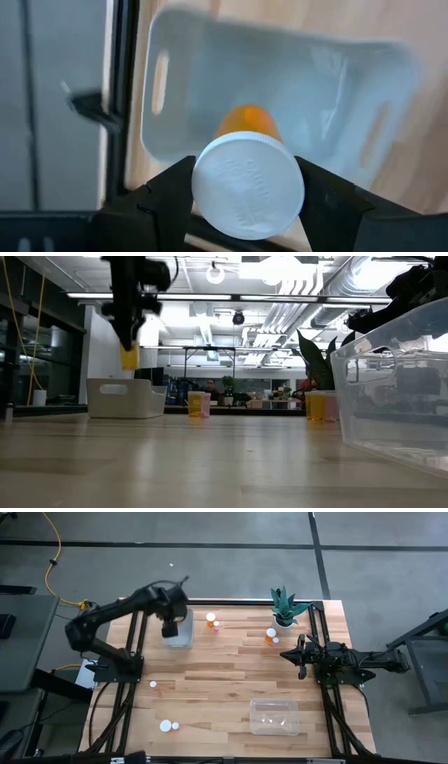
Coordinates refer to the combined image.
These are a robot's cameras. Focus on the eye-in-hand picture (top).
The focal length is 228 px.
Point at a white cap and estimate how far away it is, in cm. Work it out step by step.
Location: (246, 185)
Edge pixels: (192, 185), (303, 185)
Span in the image = 303 − 192 = 111 px
Real span ≈ 4.3 cm
Depth = focal length × real span / span in the image = 228 × 4.3 / 111 = 8.8 cm
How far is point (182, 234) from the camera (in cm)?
8.4
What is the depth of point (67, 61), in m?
1.336
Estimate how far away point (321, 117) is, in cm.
24.2
